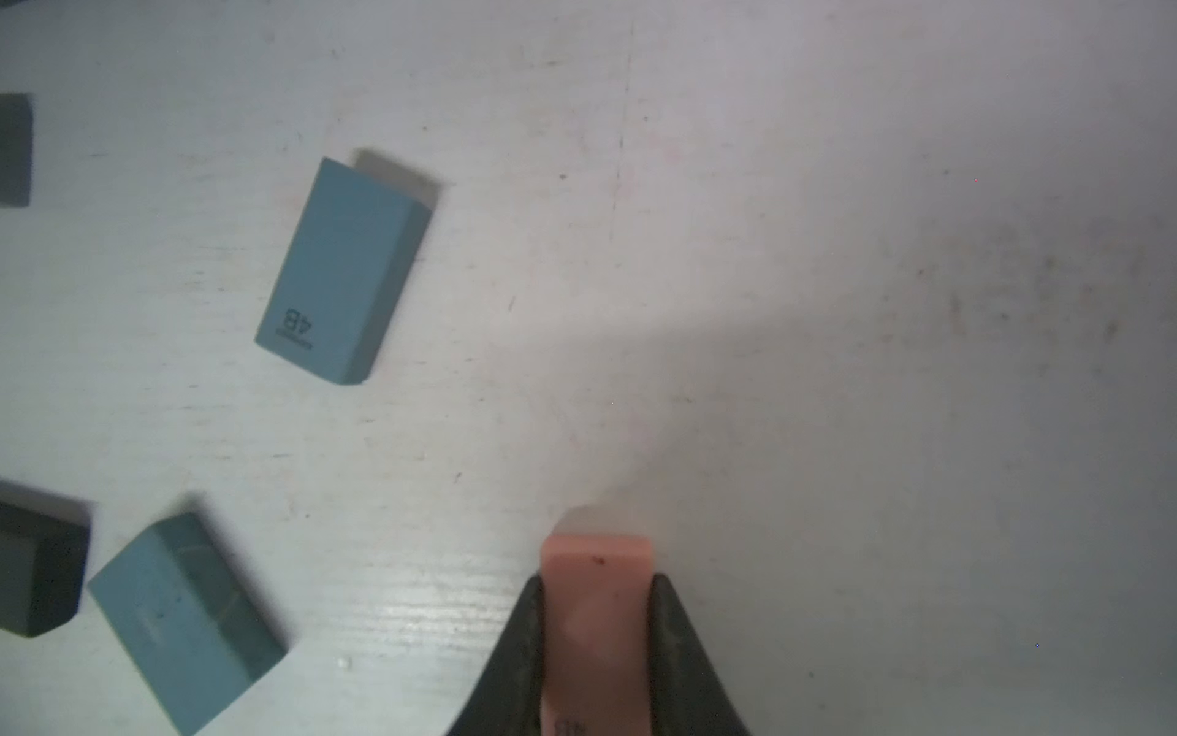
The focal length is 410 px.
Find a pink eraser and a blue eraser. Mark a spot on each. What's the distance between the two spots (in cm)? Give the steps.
Pink eraser: at (594, 568), depth ≈ 8.2 cm
Blue eraser: at (361, 226), depth ≈ 8.4 cm
Gap across the image ≈ 8.0 cm
Depth gap = 8.4 - 8.2 = 0.2 cm
Distance = sqrt(gap across the image^2 + depth gap^2) = sqrt(8.0^2 + 0.2^2) = 8.0 cm
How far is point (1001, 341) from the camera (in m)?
0.082
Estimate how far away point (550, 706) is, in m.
0.080
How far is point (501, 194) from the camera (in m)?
0.088
